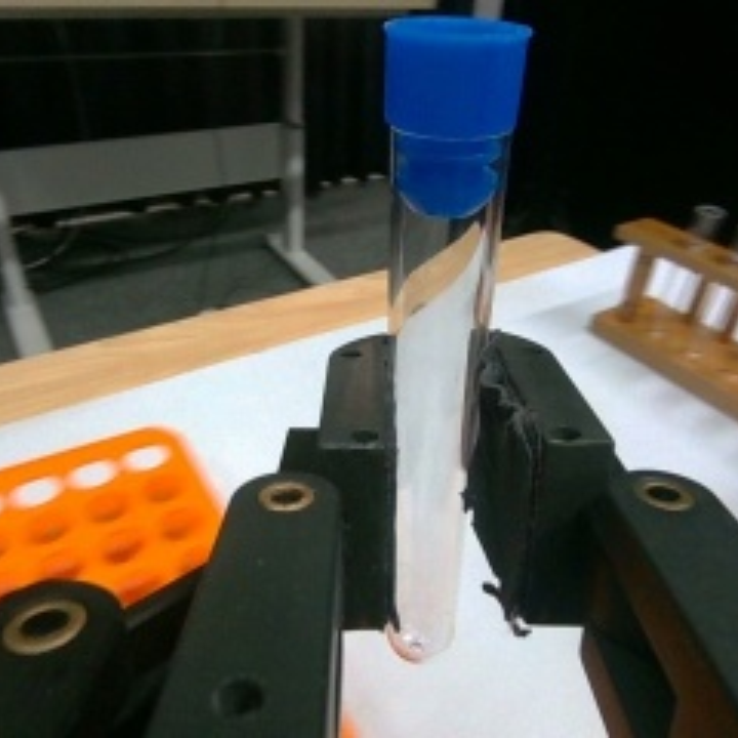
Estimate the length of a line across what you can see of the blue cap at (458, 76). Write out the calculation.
Real span ≈ 1.3 cm
Opposite edges: (385, 76), (521, 76)
Span in pixels = 521 - 385 = 136 px
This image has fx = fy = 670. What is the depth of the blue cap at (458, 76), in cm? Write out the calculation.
Distance from the camera = focal length × real span / span in pixels = 670 × 1.3 / 136 = 6.4 cm
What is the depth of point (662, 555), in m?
0.061
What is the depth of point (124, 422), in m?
0.380
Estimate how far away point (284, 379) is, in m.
0.425
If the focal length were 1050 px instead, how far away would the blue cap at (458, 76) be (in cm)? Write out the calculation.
Distance from the camera = focal length × real span / span in pixels = 1050 × 1.3 / 136 = 10.0 cm
